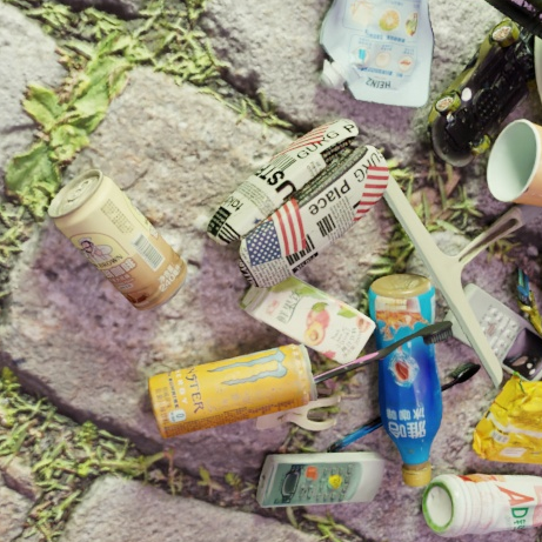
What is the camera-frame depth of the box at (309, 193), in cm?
94.9
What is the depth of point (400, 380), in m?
1.048
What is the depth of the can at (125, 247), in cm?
89.5
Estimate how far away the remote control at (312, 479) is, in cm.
110.6
